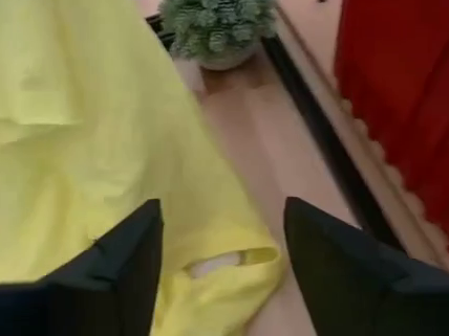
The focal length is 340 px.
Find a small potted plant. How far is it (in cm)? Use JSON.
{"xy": [216, 16], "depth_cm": 37.0}
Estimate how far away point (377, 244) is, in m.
0.076
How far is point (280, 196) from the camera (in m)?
0.353
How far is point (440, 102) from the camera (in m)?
0.231
